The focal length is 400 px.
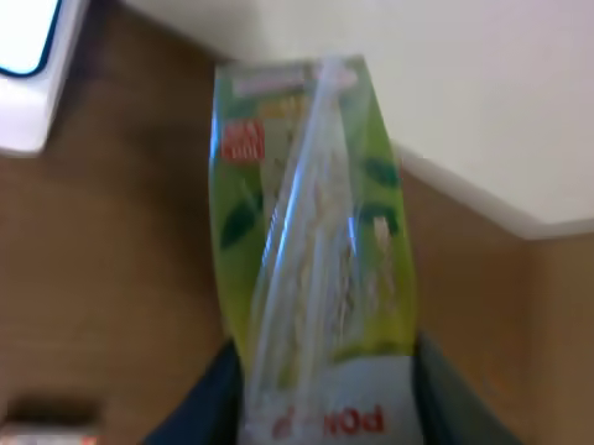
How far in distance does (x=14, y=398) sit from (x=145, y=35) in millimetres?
283

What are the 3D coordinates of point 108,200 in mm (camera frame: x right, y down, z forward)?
(-139, -16, 304)

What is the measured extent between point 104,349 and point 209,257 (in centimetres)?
10.2

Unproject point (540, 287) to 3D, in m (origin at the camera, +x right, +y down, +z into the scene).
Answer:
(0.434, 0.116, 0.688)

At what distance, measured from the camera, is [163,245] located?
0.32 metres

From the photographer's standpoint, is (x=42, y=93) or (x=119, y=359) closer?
(x=42, y=93)

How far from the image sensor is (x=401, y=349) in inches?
2.73

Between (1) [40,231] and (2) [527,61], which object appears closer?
(1) [40,231]

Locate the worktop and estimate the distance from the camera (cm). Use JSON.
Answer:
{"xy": [78, 284], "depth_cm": 28.4}

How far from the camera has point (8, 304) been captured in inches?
10.26

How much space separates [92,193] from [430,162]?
0.42 m

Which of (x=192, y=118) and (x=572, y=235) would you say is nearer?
(x=192, y=118)

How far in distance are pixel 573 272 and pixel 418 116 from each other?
0.43 metres

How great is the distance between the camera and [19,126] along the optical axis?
0.818 ft

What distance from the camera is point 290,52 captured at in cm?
40.5

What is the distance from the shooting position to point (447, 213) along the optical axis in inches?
22.18

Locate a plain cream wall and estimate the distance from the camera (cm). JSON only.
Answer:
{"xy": [522, 100], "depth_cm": 41.1}

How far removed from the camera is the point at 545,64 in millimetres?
365

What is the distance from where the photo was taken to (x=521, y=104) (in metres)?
0.42
